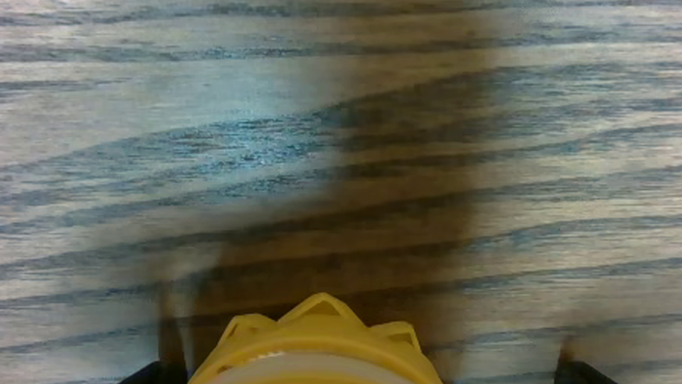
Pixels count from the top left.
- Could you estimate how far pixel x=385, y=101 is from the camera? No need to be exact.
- 8 cm
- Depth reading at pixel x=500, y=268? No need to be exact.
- 9 cm
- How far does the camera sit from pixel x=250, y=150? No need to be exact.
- 8 cm
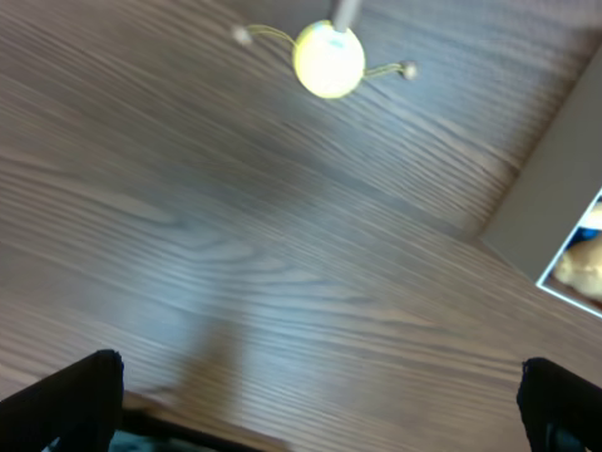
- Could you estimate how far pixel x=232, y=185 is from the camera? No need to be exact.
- 33 cm
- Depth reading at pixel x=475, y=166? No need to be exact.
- 33 cm
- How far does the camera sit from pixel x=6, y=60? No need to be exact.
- 30 cm
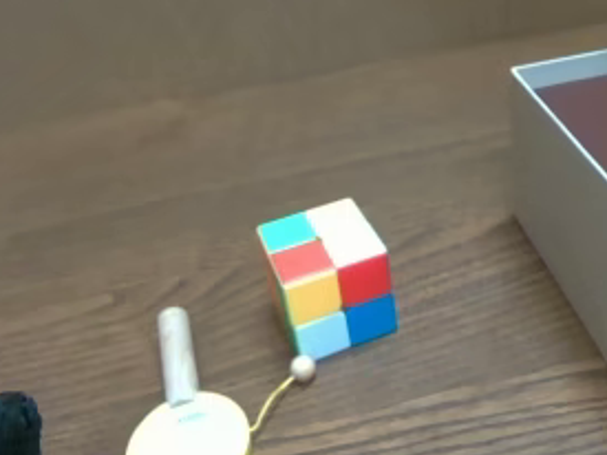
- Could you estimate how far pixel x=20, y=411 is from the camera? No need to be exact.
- 10 cm
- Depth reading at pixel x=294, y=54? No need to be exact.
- 60 cm
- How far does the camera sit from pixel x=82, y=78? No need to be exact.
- 60 cm
